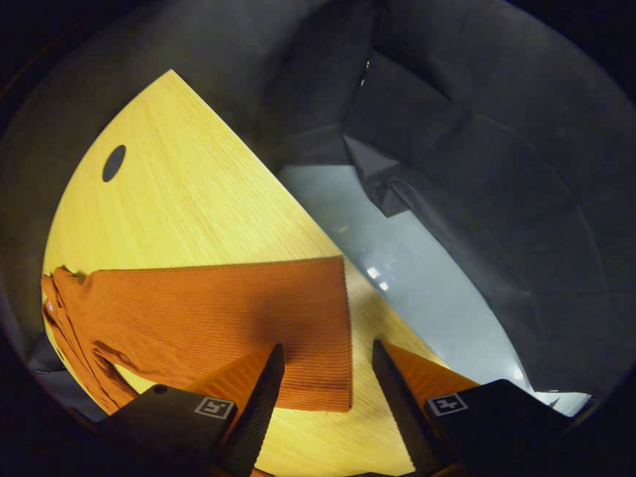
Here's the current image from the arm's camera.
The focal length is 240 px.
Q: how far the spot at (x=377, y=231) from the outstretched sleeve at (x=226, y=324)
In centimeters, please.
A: 75.2 cm
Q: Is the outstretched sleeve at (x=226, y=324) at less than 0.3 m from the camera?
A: yes
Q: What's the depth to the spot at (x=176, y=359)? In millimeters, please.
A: 137 mm
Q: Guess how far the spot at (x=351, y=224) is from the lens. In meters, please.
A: 0.845 m
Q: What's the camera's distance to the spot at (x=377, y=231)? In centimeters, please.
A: 82.7 cm
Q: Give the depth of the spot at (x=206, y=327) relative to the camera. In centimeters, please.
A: 13.6 cm
